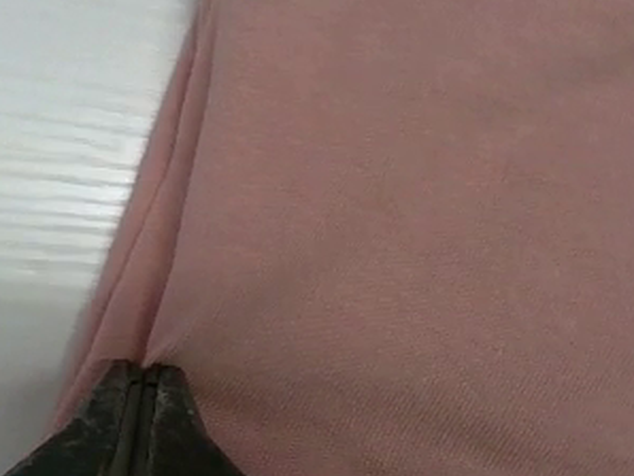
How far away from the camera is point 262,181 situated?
164mm

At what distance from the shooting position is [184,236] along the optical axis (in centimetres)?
15.9

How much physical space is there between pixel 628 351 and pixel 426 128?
0.200 ft

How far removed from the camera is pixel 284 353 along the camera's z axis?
0.160 m

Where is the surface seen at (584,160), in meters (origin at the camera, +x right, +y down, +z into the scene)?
(0.054, -0.016, 0.184)

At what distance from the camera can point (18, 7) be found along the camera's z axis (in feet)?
0.530

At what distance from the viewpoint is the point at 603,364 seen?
0.178 metres

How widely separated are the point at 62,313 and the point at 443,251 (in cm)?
7.7

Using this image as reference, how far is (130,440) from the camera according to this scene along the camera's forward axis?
10.1 cm

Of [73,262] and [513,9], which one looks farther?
[513,9]

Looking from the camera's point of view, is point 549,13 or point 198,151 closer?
point 198,151

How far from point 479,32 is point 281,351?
77 mm

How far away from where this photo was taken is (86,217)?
0.527 ft

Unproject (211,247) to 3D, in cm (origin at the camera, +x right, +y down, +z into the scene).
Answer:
(-2.0, 0.2, 15.9)

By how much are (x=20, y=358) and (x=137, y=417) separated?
5.7cm

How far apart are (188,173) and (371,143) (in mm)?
37

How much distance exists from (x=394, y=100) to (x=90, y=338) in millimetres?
77

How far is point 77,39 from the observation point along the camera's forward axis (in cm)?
16.3

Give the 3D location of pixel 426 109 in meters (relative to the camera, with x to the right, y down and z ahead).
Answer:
(0.021, -0.026, 0.177)

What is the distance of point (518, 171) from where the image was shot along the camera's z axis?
0.180 metres
